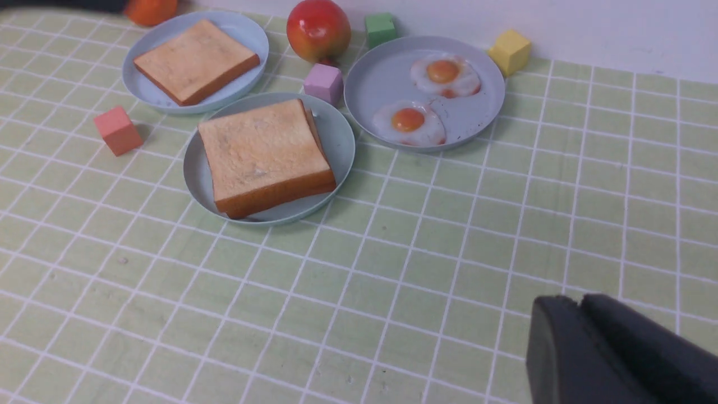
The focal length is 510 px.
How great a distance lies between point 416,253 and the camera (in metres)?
0.494

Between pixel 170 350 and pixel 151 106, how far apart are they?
1.066 feet

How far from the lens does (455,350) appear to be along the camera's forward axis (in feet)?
1.436

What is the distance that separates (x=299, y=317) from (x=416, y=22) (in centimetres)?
41.1

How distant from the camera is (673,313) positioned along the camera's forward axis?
0.443 metres

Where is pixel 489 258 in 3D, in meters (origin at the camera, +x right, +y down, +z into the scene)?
(0.115, 0.045, 0.486)

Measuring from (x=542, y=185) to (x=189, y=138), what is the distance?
15.86 inches

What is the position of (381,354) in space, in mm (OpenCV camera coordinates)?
(10, 124, 440)

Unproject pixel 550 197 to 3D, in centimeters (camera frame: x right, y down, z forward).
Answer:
(18.4, -1.4, 52.0)

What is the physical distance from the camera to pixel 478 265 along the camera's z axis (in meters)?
0.482

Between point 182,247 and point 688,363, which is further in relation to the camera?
point 182,247

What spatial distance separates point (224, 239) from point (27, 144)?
0.987ft

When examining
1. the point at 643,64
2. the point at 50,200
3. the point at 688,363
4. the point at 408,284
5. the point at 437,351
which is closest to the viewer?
the point at 688,363

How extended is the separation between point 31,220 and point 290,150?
29.2 centimetres

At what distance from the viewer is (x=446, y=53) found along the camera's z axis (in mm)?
642

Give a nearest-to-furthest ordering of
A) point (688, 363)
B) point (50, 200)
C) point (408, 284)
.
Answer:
point (688, 363)
point (408, 284)
point (50, 200)

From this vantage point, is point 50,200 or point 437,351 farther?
point 50,200

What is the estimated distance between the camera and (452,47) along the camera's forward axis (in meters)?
0.640

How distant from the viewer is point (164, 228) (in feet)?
1.744

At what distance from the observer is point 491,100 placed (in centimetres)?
59.7

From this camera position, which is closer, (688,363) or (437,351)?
(688,363)

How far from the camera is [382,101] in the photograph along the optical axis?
0.610m

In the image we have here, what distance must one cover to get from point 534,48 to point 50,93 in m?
0.621
